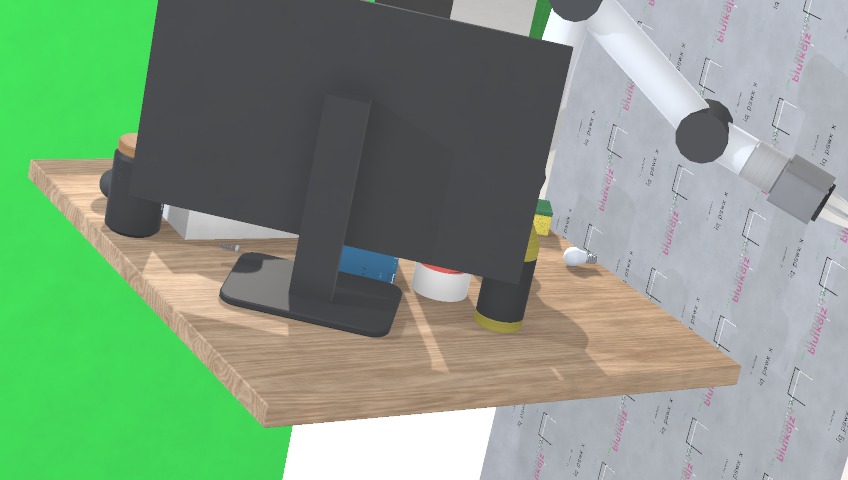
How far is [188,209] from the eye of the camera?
2.574 m

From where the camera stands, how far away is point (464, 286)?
267.9 cm

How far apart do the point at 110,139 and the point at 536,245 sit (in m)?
0.974

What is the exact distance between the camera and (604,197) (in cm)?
326.2

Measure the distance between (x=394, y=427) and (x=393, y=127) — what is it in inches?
71.77

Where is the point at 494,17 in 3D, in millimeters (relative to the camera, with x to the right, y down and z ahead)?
(266, -839, 7621)

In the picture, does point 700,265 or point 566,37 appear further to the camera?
point 700,265

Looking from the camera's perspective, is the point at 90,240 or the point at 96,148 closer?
the point at 90,240

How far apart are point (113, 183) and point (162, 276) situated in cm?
16.4

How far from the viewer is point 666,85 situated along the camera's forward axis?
2684 mm

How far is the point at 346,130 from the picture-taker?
8.152 ft

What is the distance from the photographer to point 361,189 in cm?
253.7

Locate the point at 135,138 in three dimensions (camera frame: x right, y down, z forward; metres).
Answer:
(-0.379, -0.133, 2.655)

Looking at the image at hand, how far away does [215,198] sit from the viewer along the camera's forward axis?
2564mm

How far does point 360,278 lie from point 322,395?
0.351 meters

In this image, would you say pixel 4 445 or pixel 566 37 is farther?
pixel 4 445

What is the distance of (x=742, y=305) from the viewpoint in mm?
2991
